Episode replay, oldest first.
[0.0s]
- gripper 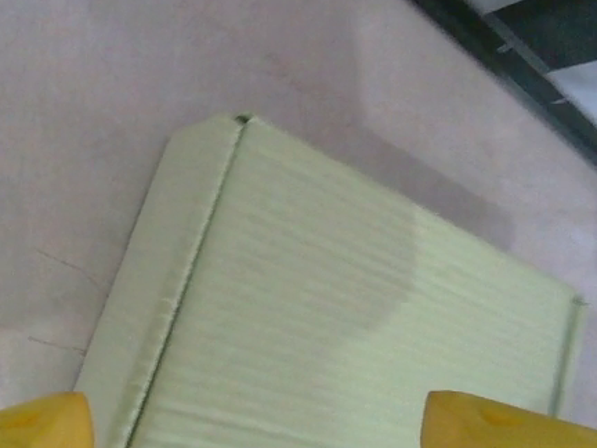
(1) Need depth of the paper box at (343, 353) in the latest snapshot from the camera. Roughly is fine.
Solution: Close to 14 cm.
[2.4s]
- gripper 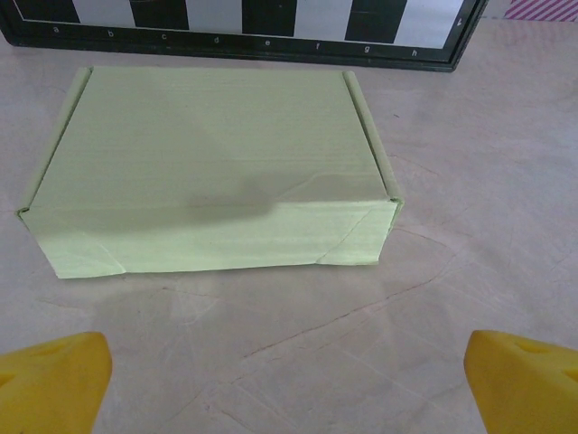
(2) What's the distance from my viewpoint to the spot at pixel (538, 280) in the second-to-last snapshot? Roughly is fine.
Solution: Around 19 cm.
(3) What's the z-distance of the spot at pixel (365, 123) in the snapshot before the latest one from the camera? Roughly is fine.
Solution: Its depth is about 20 cm.
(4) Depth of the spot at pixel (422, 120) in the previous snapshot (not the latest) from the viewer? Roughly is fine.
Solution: Roughly 21 cm from the viewpoint.
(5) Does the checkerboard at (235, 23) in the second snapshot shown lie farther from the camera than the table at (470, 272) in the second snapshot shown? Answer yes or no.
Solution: yes
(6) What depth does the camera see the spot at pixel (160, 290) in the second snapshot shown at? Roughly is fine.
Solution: The camera is 16 cm from the spot at pixel (160, 290) in the second snapshot shown.
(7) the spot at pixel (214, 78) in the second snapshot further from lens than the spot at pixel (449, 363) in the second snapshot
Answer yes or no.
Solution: yes
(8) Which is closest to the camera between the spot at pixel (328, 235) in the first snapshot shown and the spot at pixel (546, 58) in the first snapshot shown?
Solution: the spot at pixel (328, 235) in the first snapshot shown
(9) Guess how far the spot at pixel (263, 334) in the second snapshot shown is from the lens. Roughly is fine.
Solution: The camera is 15 cm from the spot at pixel (263, 334) in the second snapshot shown.
